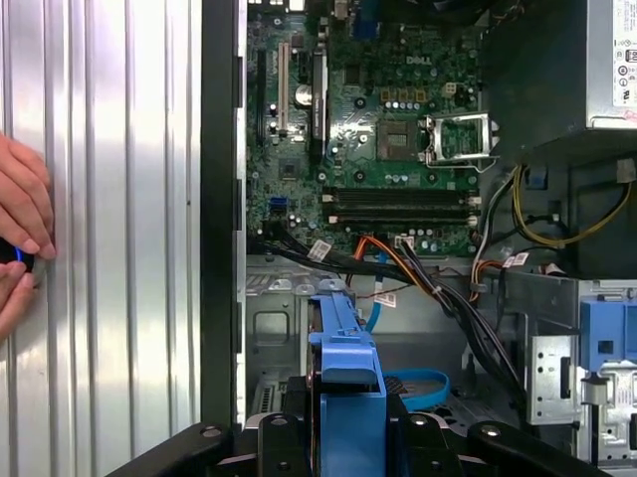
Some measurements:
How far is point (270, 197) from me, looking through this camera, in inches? 15.5
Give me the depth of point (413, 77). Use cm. 40.4
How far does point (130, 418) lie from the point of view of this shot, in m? 0.405
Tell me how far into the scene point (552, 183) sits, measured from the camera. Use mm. 425
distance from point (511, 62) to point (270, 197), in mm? 259
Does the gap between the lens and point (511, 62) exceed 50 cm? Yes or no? No.
